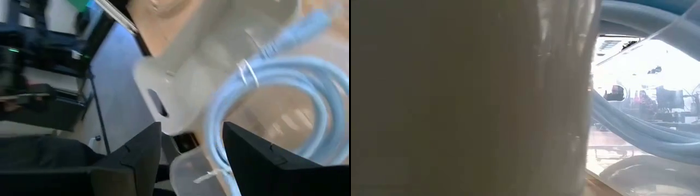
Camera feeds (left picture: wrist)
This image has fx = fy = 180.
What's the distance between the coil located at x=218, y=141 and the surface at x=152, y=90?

roughly 142 mm

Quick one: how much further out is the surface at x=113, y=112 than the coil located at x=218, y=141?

roughly 1845 mm

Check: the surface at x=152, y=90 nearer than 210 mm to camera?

no

